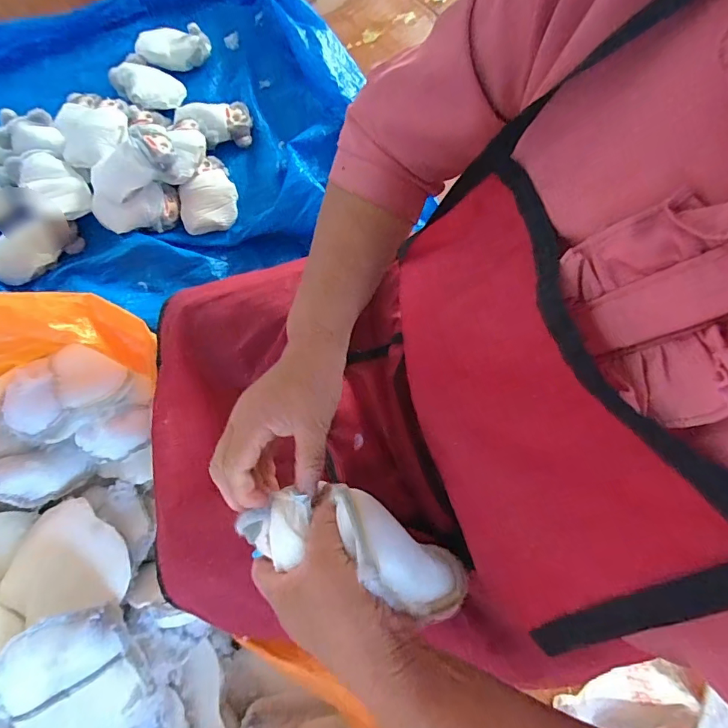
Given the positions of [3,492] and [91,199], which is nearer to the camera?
[3,492]

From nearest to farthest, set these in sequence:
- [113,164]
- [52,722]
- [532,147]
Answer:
[532,147]
[52,722]
[113,164]

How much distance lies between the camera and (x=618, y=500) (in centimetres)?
20.3

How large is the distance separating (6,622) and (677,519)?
725 mm

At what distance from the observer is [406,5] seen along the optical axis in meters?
1.20

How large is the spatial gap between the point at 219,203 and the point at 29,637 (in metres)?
0.78

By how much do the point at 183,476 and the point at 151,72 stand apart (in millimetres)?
994

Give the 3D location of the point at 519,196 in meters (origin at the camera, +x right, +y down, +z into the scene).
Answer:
(0.080, -0.088, 0.231)

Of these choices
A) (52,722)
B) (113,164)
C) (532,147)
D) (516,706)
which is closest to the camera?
(532,147)

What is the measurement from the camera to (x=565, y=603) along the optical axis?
0.23m

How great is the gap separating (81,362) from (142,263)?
300 mm

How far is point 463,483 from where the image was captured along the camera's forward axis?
0.974ft

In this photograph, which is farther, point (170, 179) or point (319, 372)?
point (170, 179)

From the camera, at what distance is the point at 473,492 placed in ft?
0.95

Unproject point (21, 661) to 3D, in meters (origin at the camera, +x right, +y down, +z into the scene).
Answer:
(-0.355, 0.305, 0.464)

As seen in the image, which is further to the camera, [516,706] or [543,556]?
[516,706]

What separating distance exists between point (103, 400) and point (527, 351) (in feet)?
1.99

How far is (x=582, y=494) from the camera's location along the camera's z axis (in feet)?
0.71

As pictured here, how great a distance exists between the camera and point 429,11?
1209 mm

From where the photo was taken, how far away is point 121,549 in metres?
0.59

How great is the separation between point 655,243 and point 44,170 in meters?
1.07

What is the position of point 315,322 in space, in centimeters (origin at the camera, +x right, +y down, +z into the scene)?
(-4.0, -3.5, 35.6)

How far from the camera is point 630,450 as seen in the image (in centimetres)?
19.8
